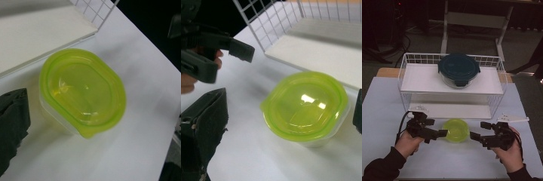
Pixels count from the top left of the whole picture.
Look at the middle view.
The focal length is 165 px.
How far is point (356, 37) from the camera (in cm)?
31.5
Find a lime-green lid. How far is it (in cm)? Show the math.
Pixel: (307, 105)
Opposite edges: (282, 137), (332, 77)
Span in the image = √((332 - 282)² + (137 - 77)²) = 78 px
Physical span ≈ 10.0 cm
Distance from the camera = focal length × physical span / span in the image = 165 × 10.0 / 78 = 21.2 cm
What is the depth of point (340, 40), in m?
0.326
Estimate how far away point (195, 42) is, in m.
0.226
